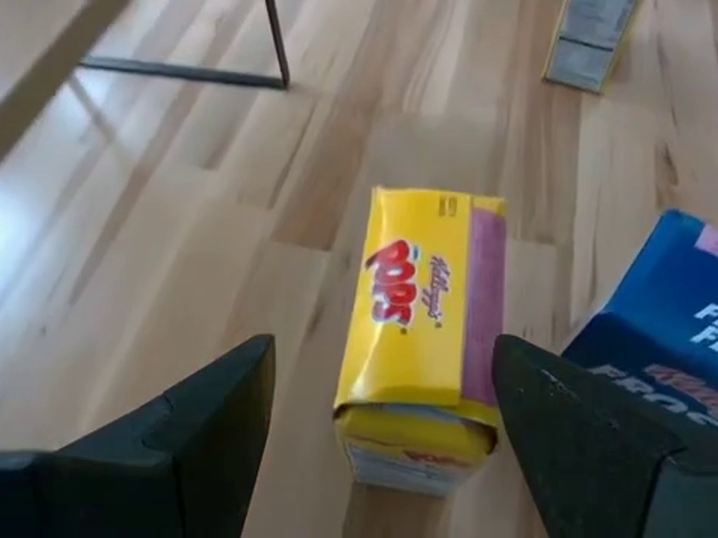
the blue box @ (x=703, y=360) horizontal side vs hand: Right.
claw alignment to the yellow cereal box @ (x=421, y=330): 0.3 inches to the right / 0.1 inches up.
